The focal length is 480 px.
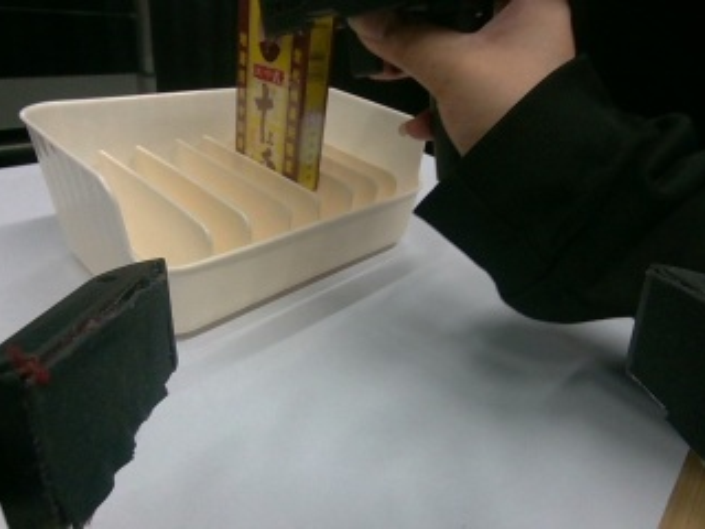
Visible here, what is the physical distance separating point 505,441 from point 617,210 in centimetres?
11.9

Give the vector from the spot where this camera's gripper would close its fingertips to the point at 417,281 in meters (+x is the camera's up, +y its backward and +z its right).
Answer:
(-0.004, -0.228, 0.036)

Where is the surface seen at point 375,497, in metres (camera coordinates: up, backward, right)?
(-0.097, -0.198, 0.010)

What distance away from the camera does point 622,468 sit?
226 mm

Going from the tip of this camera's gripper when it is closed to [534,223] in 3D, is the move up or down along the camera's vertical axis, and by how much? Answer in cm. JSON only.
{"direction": "up", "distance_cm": 2.5}

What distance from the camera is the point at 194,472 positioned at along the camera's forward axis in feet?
0.644

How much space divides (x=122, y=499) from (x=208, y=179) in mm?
197

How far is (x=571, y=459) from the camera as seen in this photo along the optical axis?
0.744 feet

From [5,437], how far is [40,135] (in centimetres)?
24.4

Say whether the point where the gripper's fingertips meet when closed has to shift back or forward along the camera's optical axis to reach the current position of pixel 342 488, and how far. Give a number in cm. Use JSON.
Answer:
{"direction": "forward", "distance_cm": 8.6}

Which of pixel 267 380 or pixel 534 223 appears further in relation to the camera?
pixel 267 380

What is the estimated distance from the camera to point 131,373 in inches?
2.83

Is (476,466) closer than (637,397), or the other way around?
(476,466)

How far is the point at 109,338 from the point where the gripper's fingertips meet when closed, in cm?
6.5

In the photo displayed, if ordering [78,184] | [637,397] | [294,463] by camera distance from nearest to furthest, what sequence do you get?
1. [294,463]
2. [78,184]
3. [637,397]

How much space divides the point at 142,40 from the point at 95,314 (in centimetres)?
183.5

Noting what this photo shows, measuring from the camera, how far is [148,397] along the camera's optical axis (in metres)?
0.078

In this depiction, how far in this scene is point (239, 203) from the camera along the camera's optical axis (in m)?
0.297

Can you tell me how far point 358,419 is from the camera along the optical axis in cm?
23.0

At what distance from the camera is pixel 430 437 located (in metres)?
0.227

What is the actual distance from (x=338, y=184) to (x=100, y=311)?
0.842 feet

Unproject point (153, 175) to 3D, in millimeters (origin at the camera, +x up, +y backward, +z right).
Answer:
(57, -306, -127)

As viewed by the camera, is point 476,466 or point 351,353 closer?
point 476,466

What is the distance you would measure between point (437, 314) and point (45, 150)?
0.799 feet

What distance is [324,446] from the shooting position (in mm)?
215

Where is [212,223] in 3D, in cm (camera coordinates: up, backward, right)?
(2.3, -27.2, -7.9)

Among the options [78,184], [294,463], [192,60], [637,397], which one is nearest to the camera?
[294,463]
